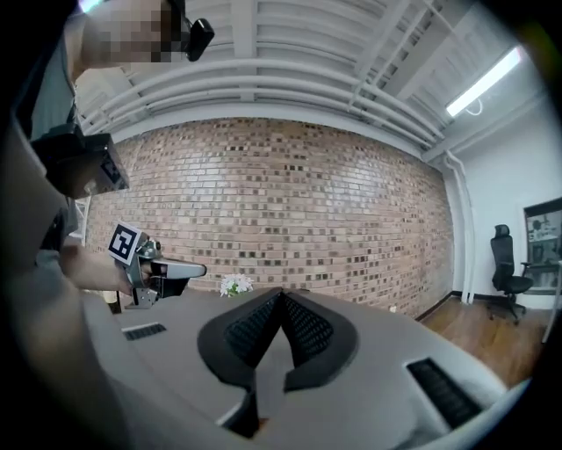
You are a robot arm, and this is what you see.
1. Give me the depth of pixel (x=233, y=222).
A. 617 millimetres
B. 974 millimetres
B. 974 millimetres
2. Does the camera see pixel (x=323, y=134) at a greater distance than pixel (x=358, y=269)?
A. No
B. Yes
B. Yes
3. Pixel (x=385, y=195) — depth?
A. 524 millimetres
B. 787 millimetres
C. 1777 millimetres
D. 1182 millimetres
D. 1182 millimetres
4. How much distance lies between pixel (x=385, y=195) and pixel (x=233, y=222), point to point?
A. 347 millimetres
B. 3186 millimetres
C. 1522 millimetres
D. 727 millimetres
C. 1522 millimetres
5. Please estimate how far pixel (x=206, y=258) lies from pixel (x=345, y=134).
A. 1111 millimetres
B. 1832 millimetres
B. 1832 millimetres
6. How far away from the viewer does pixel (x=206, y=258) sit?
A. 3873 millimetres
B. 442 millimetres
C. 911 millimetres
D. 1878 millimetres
C. 911 millimetres
